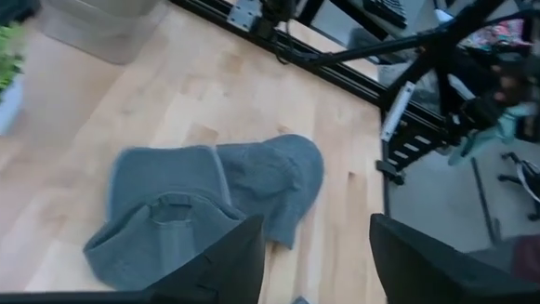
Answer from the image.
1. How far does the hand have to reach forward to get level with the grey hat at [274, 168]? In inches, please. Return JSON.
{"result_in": 15.0}
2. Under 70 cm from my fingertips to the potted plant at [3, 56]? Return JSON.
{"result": true}
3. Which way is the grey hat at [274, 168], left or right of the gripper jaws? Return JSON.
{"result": "left"}
